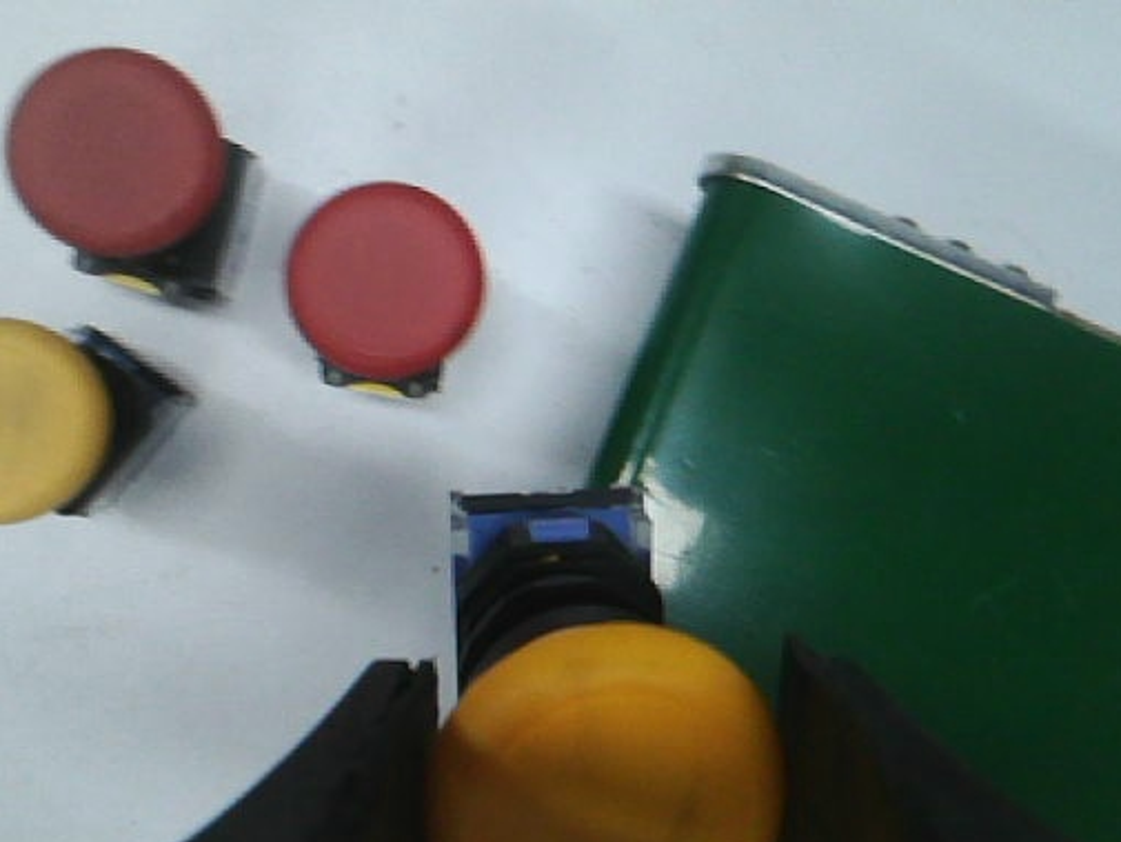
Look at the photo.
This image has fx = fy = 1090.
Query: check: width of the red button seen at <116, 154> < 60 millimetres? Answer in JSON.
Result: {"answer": true}
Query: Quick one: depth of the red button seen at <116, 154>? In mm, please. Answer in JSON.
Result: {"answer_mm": 203}
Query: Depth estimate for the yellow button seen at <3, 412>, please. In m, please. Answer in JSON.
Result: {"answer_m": 0.200}
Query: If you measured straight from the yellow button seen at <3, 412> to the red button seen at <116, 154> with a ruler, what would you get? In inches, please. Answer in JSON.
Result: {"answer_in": 2.0}
